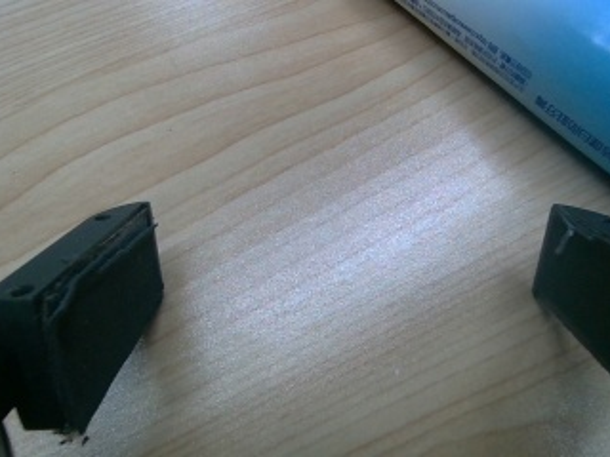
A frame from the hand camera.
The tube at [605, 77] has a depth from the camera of 9.2 centimetres.
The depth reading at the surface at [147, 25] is 13.6 centimetres.
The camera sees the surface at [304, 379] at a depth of 9.3 centimetres.
